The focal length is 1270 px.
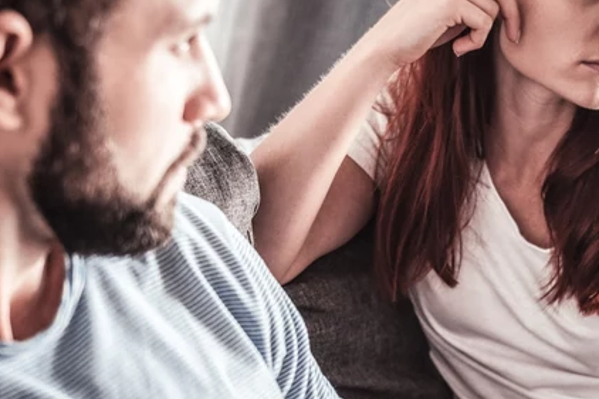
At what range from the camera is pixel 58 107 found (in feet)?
2.83

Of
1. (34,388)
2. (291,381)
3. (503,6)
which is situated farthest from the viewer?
(503,6)

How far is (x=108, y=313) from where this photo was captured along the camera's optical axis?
96 centimetres

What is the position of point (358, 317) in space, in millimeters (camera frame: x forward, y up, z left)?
(1515, -141, -70)

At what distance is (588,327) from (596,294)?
0.05 metres

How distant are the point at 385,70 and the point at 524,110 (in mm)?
202

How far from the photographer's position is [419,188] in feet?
4.96

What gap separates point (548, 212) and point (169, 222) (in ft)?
2.31

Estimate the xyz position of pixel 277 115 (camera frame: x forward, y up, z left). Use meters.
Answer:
(2.56, 0.17, 0.04)

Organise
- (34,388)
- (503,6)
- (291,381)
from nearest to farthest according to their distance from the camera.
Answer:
(34,388)
(291,381)
(503,6)

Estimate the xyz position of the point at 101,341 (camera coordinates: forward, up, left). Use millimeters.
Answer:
(931, -103, 143)

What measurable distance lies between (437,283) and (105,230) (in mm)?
713

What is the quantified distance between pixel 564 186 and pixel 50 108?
800mm

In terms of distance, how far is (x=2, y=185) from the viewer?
0.88 meters

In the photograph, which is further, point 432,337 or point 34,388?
point 432,337

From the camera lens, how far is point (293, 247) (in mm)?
1462

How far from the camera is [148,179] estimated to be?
0.89 m

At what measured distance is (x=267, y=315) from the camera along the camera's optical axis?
1077mm

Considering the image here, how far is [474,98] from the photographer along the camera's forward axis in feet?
5.12

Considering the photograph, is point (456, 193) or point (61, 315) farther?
point (456, 193)

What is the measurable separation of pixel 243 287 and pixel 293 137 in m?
0.41

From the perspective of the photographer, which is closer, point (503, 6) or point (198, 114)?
point (198, 114)

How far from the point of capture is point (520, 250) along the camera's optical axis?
1.49 meters
